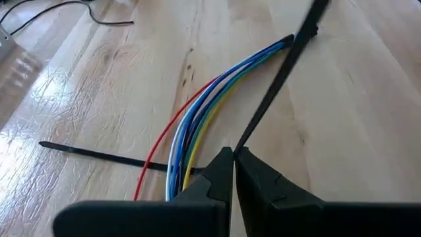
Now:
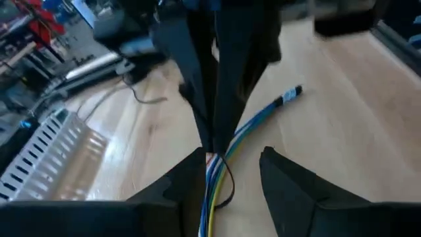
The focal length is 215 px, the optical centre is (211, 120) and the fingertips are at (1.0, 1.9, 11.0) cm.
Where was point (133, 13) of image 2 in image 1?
out of view
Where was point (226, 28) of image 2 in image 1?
out of view
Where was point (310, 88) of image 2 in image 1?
[326, 32]
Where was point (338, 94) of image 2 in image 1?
[362, 44]
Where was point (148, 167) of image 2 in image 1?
[99, 102]
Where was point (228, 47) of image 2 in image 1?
out of view
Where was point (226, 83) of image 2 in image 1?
out of view
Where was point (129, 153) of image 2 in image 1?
[73, 83]
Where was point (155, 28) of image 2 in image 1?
out of view
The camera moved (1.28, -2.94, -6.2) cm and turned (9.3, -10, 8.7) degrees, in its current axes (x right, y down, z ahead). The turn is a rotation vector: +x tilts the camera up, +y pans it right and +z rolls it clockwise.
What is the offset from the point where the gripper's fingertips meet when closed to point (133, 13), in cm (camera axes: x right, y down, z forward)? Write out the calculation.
Match in image 1: out of view, so can't triangulate
Estimated depth ≈ 13.1 cm
Right of the camera = (x - centre x) · depth / focal length = (133 - 211) · 13.1 / 215 = -4.8 cm
Down from the camera = (y - centre y) · depth / focal length = (13 - 120) · 13.1 / 215 = -6.5 cm
From the fingertips = (right, down, depth) - fingertips = (-4.8, -6.5, 13.1) - (1.0, 1.9, 11.0) = (-5.8, -8.4, 2.1) cm
Between the fingers? no
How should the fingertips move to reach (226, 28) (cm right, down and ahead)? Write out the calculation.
Match in image 1: out of view, so can't triangulate
Estimated depth ≈ 10.7 cm
Right of the camera = (x - centre x) · depth / focal length = (226 - 211) · 10.7 / 215 = 0.7 cm
Down from the camera = (y - centre y) · depth / focal length = (28 - 120) · 10.7 / 215 = -4.6 cm
From the fingertips = (right, down, depth) - fingertips = (0.7, -4.6, 10.7) - (1.0, 1.9, 11.0) = (-0.3, -6.5, -0.3) cm
Between the fingers? no
